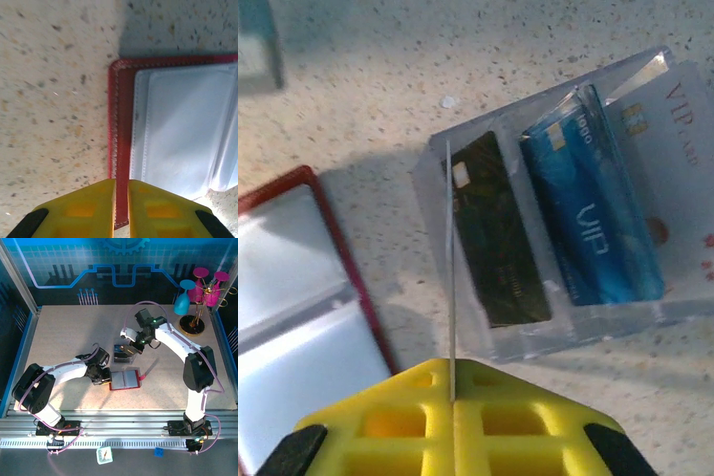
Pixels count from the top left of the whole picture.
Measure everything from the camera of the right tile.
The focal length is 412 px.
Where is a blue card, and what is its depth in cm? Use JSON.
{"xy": [592, 219], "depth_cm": 16.4}
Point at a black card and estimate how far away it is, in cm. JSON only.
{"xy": [498, 235], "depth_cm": 18.3}
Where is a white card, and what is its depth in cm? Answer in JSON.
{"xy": [692, 182], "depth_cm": 15.1}
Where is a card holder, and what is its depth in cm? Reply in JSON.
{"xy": [267, 308], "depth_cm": 22.2}
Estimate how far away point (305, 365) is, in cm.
21.7
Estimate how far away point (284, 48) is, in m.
0.245
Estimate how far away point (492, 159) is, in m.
0.180
